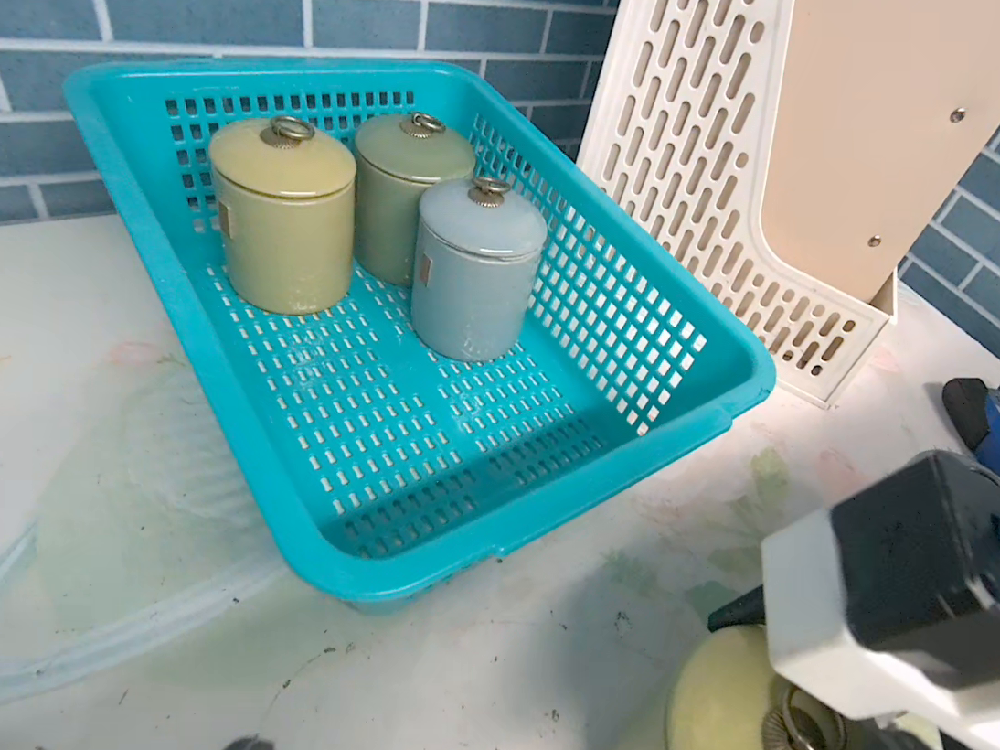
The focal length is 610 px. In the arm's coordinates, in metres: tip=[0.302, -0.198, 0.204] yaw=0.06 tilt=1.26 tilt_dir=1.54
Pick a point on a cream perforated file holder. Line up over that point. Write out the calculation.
Cream perforated file holder: pixel (698, 120)
Spot straight below the gripper: below the image
Offset right in the image ≈ 0.104 m
Offset up in the image ≈ 0.378 m
Image right, in the arm's axes = (cos(yaw), sin(yaw)) = (cos(0.06), sin(0.06)) = (0.998, 0.060)
Image up, in the arm's axes = (-sin(yaw), cos(yaw)) = (-0.060, 0.998)
Move = offset right × image right + offset up × image up = 0.104 × (0.998, 0.060) + 0.378 × (-0.060, 0.998) = (0.081, 0.383) m
Goal = tip + move = (0.302, -0.198) + (0.081, 0.383) = (0.383, 0.185) m
Distance to move = √(0.081² + 0.383²) = 0.391 m
Already lined up (within 0.02 m)? 0.391 ≥ 0.02, so no
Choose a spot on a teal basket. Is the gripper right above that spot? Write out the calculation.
Teal basket: pixel (507, 510)
Spot straight below the gripper: below the image
Offset right in the image ≈ 0.003 m
Offset up in the image ≈ 0.103 m
Image right, in the arm's axes = (cos(yaw), sin(yaw)) = (cos(0.06), sin(0.06)) = (0.998, 0.060)
Image up, in the arm's axes = (-sin(yaw), cos(yaw)) = (-0.060, 0.998)
Move = offset right × image right + offset up × image up = 0.003 × (0.998, 0.060) + 0.103 × (-0.060, 0.998) = (-0.003, 0.103) m
Goal = tip + move = (0.302, -0.198) + (-0.003, 0.103) = (0.299, -0.095) m
Distance to move = √((-0.003)² + 0.103²) = 0.103 m
Lined up (within 0.02 m)? 0.103 ≥ 0.02, so no
